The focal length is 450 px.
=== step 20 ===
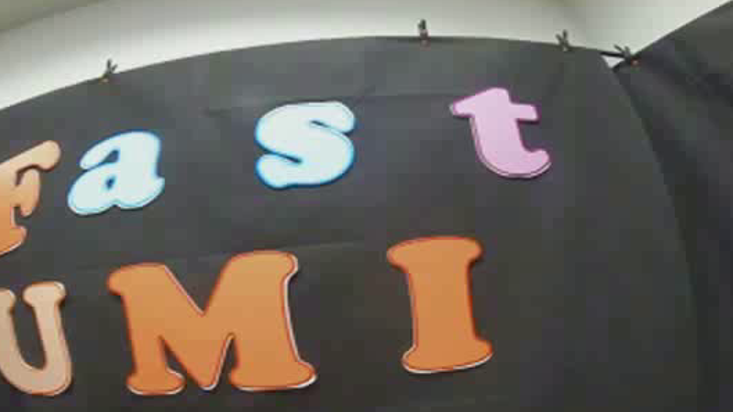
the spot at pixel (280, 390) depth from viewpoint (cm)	68
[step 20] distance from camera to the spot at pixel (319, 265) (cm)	76
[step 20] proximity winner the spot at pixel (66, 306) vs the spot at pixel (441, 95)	spot at pixel (66, 306)
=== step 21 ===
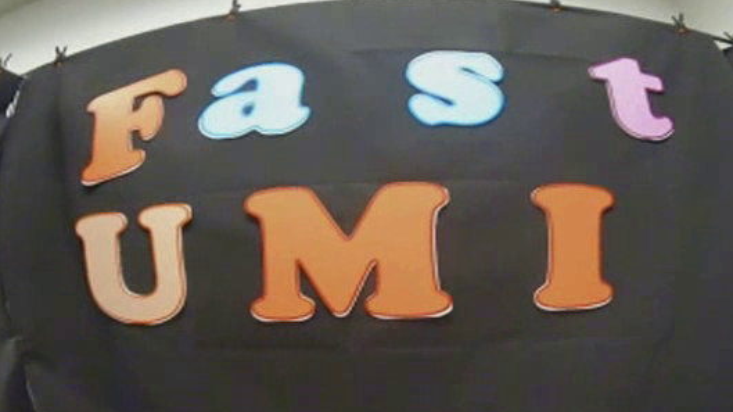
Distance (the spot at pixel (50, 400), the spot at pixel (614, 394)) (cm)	123
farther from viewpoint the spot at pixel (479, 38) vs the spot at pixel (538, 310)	spot at pixel (479, 38)
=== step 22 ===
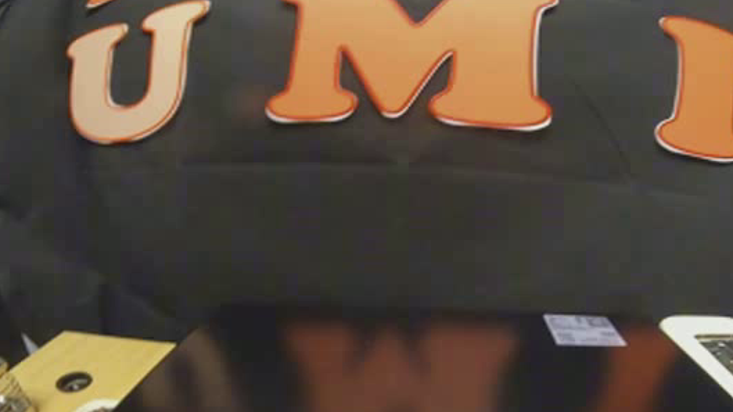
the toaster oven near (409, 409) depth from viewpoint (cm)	20
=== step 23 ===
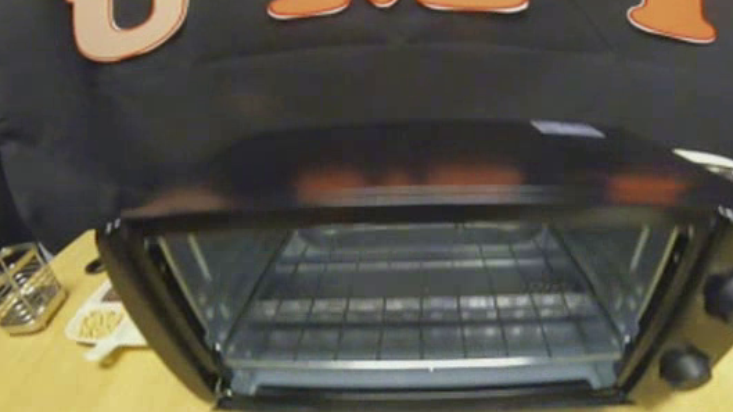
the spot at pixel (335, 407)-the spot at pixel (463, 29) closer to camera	spot at pixel (335, 407)
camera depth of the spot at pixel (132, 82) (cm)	65
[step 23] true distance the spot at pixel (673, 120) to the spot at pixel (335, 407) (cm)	65
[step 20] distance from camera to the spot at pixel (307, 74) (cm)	91
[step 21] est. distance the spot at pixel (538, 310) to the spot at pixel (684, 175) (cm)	48
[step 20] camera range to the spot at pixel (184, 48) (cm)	102
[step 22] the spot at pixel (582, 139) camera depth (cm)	53
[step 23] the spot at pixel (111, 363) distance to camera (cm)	37
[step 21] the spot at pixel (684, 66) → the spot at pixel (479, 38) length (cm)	51
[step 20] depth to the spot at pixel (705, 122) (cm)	82
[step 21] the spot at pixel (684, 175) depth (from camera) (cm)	79
